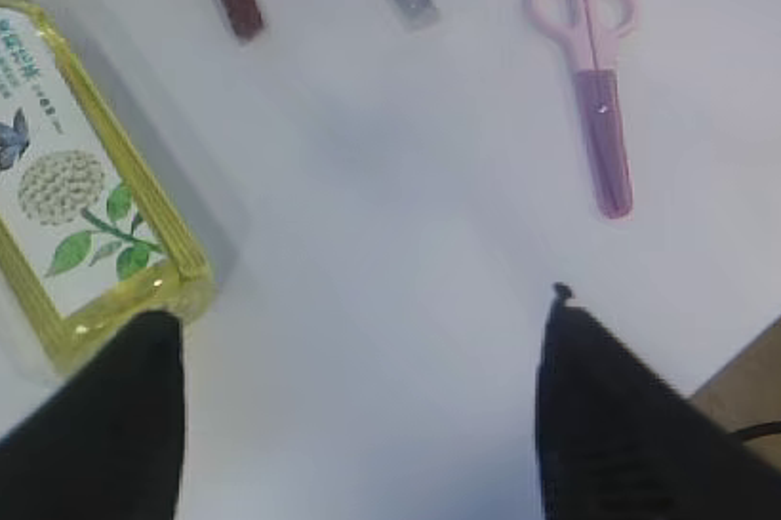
the bottle located at (x=31, y=151) left or right of hand ... left
forward distance from fingertips along the tool axis to the bottle located at (x=31, y=151) ... 192 mm
